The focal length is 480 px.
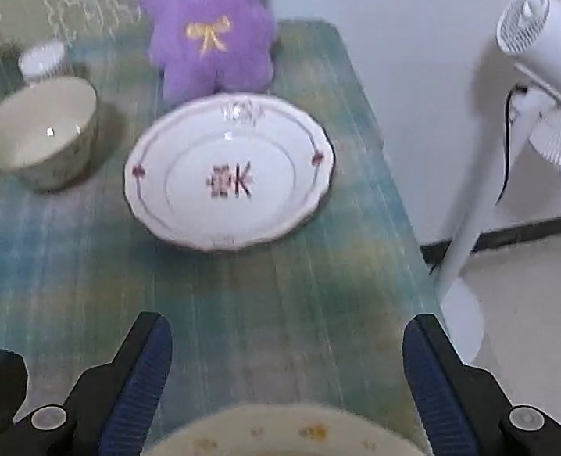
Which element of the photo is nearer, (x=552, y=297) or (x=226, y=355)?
(x=226, y=355)

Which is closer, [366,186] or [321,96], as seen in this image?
[366,186]

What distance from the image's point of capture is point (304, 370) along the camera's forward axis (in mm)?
322

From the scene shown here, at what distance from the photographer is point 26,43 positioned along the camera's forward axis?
554 mm

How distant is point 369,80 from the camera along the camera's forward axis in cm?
70.1

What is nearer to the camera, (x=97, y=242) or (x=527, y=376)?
(x=97, y=242)

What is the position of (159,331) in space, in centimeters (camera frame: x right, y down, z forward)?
(-2.9, 2.5, 11.1)

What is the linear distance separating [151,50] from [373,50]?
0.34 meters

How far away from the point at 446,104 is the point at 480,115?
3.34 inches

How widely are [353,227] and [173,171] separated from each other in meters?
0.17

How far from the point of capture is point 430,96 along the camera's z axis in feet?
2.44

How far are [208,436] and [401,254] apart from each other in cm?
20.5

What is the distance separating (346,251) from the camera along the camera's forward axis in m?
0.38

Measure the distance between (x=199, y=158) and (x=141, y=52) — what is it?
22.4cm

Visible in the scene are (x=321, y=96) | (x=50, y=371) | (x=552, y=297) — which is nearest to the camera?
(x=50, y=371)

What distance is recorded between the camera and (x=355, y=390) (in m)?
0.31

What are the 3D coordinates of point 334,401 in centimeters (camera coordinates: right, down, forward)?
(3.5, 11.6, 30.7)

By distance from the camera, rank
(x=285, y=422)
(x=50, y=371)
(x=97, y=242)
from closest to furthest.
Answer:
(x=285, y=422)
(x=50, y=371)
(x=97, y=242)

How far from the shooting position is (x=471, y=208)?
75.4 centimetres

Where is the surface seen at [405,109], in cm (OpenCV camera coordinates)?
(20.6, -19.5, 76.0)

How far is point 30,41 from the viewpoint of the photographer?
55.3 centimetres

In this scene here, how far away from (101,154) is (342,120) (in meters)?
0.25

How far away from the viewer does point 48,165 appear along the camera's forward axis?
14.66 inches
